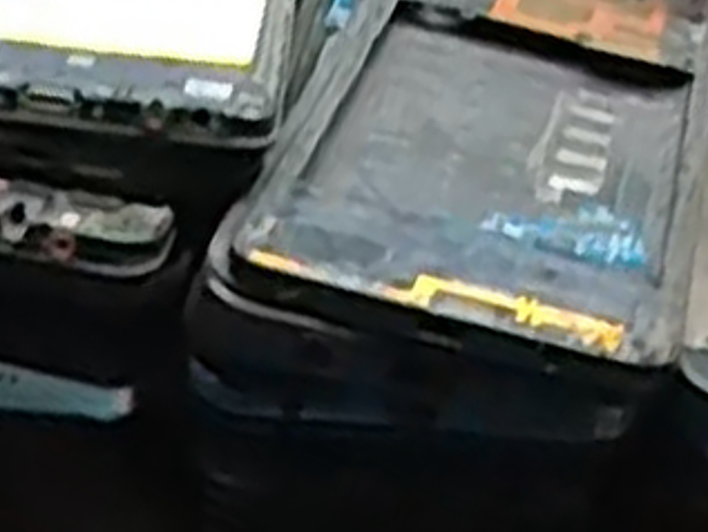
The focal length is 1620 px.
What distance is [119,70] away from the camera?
275 mm

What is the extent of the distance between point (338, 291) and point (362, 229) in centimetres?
1.7

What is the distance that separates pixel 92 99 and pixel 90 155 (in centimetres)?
1.2

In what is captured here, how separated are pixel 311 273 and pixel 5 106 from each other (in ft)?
0.188

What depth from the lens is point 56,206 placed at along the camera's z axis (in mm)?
266

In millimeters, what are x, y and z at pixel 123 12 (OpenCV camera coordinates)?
(-45, -49, 320)

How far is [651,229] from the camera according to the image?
0.941 feet

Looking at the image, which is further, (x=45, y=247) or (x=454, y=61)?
(x=454, y=61)

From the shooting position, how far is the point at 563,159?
12.14 inches

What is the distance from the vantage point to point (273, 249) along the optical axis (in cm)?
25.8

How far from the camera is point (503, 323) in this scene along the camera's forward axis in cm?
25.0

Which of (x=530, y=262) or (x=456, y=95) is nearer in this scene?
(x=530, y=262)

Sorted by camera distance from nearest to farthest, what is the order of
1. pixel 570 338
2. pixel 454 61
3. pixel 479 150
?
1. pixel 570 338
2. pixel 479 150
3. pixel 454 61

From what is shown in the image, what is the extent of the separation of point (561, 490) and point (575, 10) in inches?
4.70

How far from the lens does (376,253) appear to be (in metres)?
0.259

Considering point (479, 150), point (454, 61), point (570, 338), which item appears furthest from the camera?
point (454, 61)

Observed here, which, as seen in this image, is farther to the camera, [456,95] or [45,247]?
[456,95]

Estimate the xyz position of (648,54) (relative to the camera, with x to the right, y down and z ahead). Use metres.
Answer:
(0.062, -0.045, 0.341)

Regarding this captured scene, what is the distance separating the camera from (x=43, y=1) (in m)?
0.314

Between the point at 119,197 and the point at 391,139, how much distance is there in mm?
56

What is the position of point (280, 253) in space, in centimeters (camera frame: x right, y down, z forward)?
(-1.2, -0.2, 25.7)

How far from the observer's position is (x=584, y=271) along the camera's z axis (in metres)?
0.265
